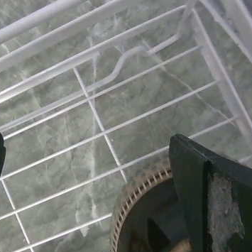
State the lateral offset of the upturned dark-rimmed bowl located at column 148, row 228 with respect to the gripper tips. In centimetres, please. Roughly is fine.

Close to 3 centimetres to the right.

